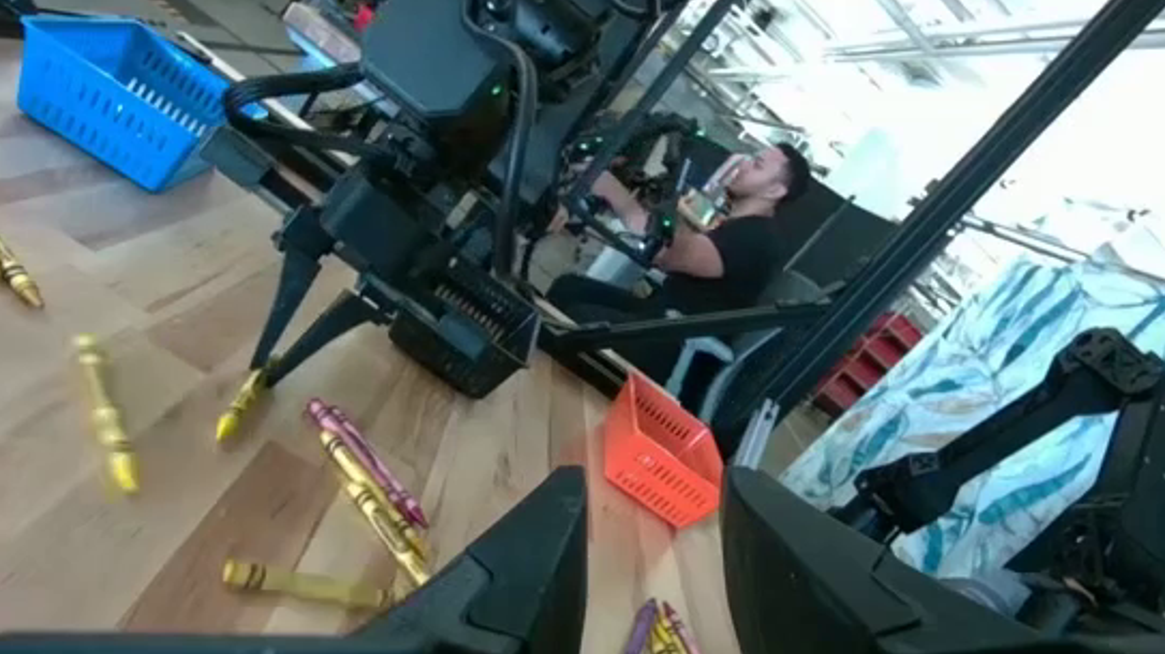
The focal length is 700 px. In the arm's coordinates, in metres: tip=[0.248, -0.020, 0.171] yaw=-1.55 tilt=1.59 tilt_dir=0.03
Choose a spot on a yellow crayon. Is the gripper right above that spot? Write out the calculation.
Yellow crayon: at (114, 440)
Going straight down, the gripper lands: below the picture
Error right in the picture ≈ -0.131 m
Error up in the picture ≈ 0.173 m
Picture right, in the arm's axes = (cos(yaw), sin(yaw)) = (cos(-1.55), sin(-1.55)) = (0.021, -1.000)
Picture up, in the arm's axes = (-sin(yaw), cos(yaw)) = (1.000, 0.021)
Move = error right · picture right + error up · picture up = -0.131 · (0.021, -1.000) + 0.173 · (1.000, 0.021) = (0.170, 0.135) m
Goal = tip + move = (0.248, -0.020) + (0.170, 0.135) = (0.418, 0.115) m
Distance to move = √(0.170² + 0.135²) = 0.217 m
Lined up (within 0.02 m)? 0.217 ≥ 0.02, so no
